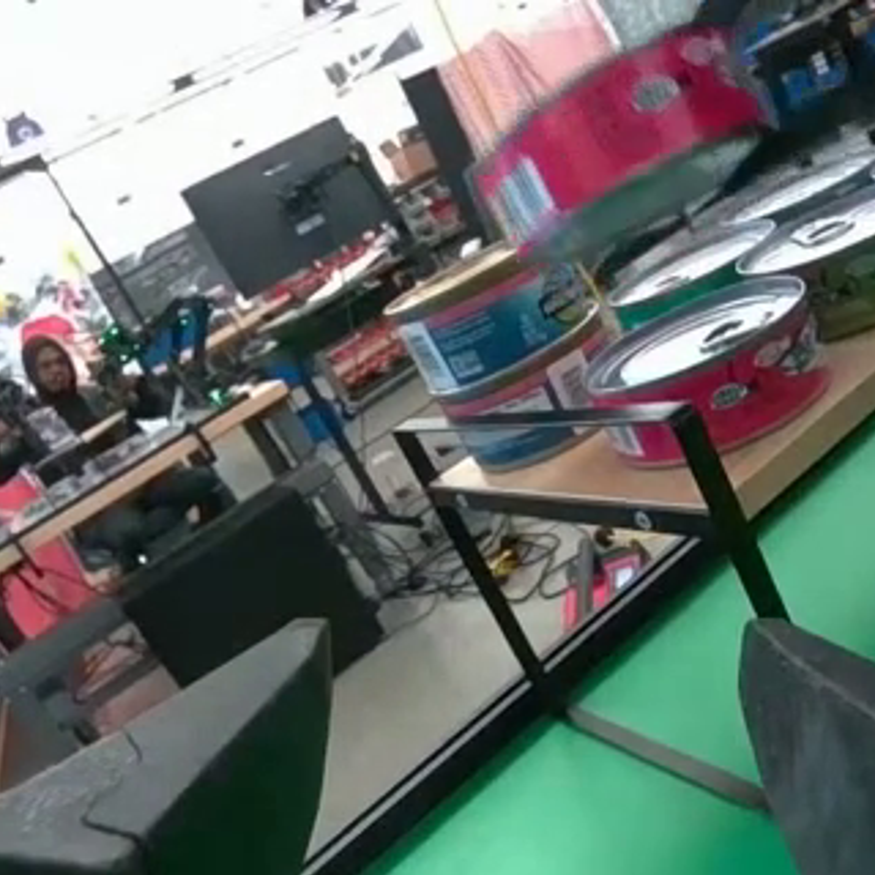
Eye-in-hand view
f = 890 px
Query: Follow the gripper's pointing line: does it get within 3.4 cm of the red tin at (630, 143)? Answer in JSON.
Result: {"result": false}
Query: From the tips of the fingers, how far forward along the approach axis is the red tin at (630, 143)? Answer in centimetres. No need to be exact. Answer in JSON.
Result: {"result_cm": 15}
